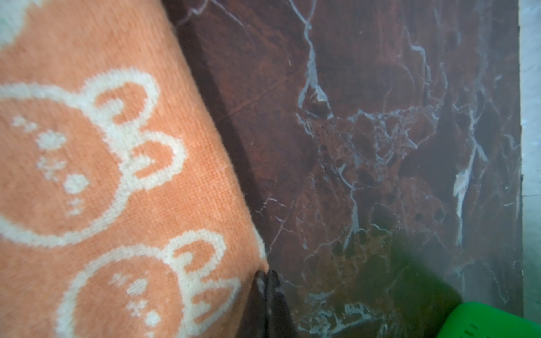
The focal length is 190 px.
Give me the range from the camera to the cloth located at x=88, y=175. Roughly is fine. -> 68 millimeters
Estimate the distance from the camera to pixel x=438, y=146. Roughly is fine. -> 145 millimeters
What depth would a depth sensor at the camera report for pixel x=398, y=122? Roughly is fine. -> 128 millimeters
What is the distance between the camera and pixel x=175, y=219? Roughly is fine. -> 79 millimeters
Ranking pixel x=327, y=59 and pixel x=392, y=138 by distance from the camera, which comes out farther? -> Pixel x=392, y=138
